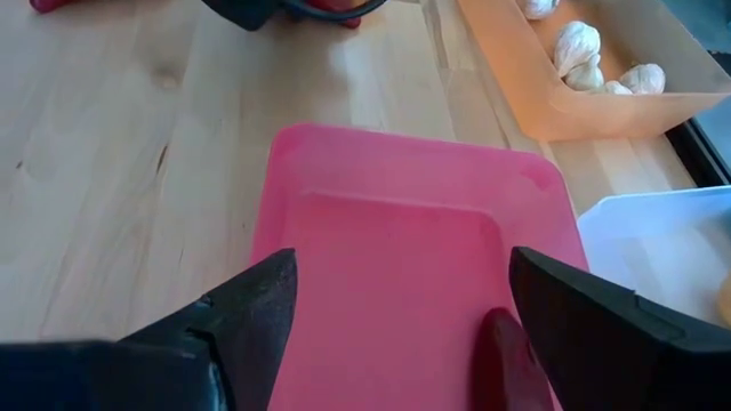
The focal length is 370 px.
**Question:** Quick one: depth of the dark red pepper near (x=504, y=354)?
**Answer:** About 21.8 cm

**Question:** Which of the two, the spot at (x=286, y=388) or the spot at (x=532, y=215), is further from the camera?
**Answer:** The spot at (x=532, y=215)

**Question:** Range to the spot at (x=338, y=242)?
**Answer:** About 26.1 cm

